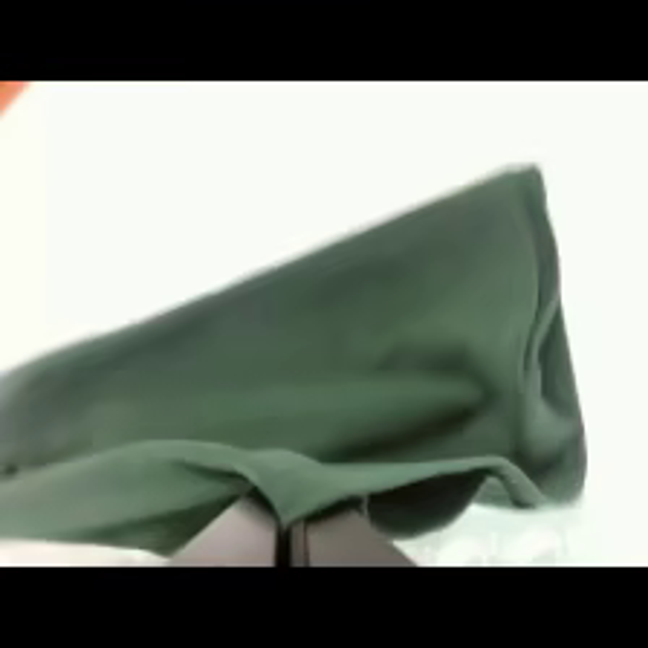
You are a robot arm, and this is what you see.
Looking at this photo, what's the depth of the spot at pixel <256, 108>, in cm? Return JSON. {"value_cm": 37.9}
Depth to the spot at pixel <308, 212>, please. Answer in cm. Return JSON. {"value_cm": 35.7}
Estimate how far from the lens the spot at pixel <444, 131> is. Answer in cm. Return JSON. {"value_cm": 30.8}
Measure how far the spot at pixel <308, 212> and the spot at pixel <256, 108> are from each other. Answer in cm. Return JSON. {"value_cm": 7.4}
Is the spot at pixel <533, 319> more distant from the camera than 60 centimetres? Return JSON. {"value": false}
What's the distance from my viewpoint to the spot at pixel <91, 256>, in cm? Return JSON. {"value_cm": 47.6}
